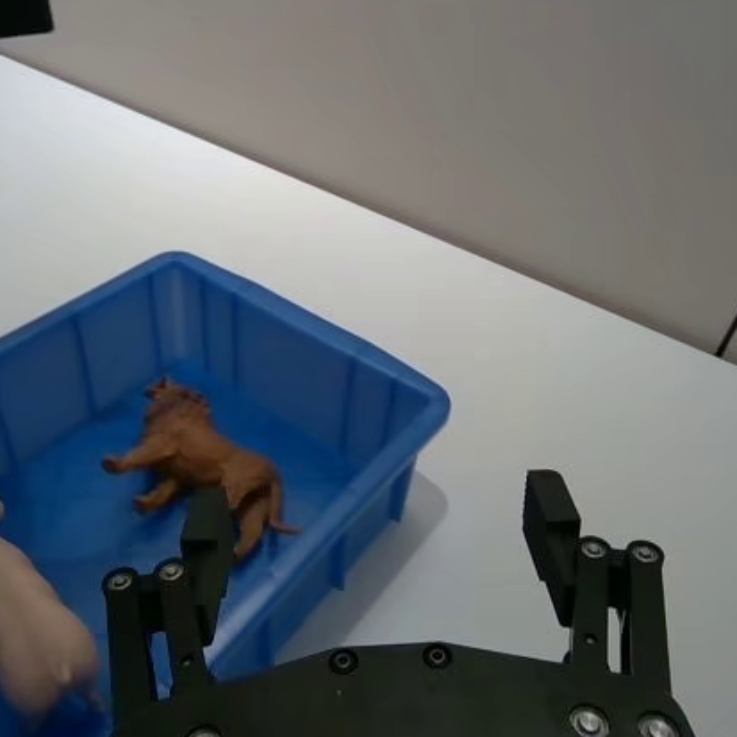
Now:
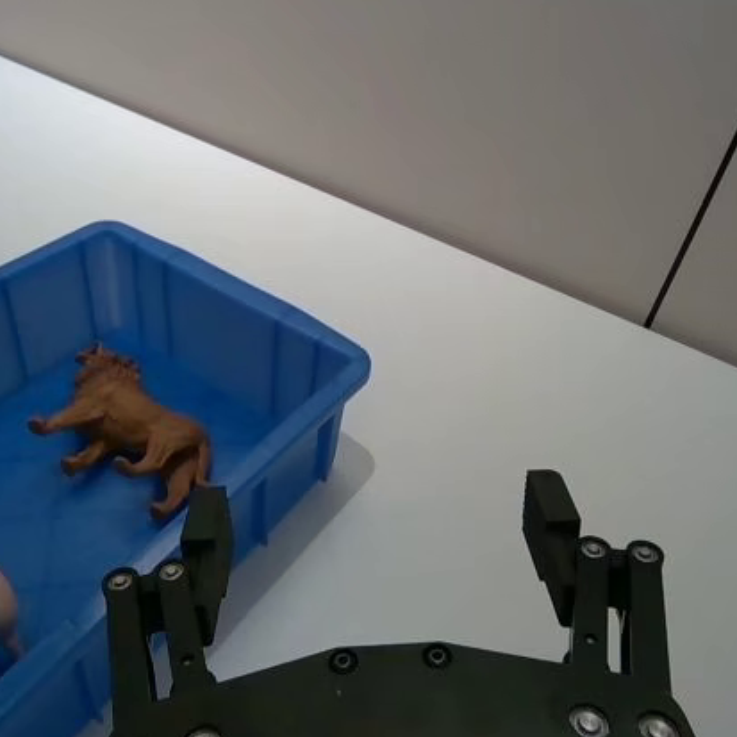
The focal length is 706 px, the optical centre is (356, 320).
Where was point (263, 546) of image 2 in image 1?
[339, 590]
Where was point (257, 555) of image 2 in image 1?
[334, 599]
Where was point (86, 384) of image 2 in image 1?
[157, 420]
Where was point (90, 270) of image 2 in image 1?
[157, 300]
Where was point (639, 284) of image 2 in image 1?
[711, 314]
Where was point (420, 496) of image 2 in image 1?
[497, 538]
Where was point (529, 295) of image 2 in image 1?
[596, 322]
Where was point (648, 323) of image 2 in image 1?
[719, 353]
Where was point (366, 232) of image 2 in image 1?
[426, 257]
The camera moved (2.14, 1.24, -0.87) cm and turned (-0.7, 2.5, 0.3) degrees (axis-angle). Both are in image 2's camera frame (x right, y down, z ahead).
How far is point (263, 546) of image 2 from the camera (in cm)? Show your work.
Match in image 1: (339, 590)
Lens distortion: small
With the camera's turn undone = (339, 590) rotated by (0.7, -2.5, -0.3) degrees = (310, 581)
Parallax in x = 310 − 263 = 47 px
Pixels from centre = 310 − 356 = -46 px
Depth = (focal length × move right − pixels from centre × move ahead) ÷ parallax = (706 × 2.14 − (-46) × (-0.87)) ÷ 47 = (1510.84 − 40.02) ÷ 47 = 1470.82 ÷ 47 = 31.3 cm
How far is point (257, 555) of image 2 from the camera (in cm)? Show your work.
Match in image 1: (334, 599)
Lens distortion: small
With the camera's turn undone = (334, 599) rotated by (0.7, -2.5, -0.3) degrees = (305, 590)
Parallax in x = 305 − 257 = 48 px
Pixels from centre = 305 − 356 = -51 px
Depth = (focal length × move right − pixels from centre × move ahead) ÷ parallax = (706 × 2.14 − (-51) × (-0.87)) ÷ 48 = (1510.84 − 44.37) ÷ 48 = 1466.47 ÷ 48 = 30.6 cm
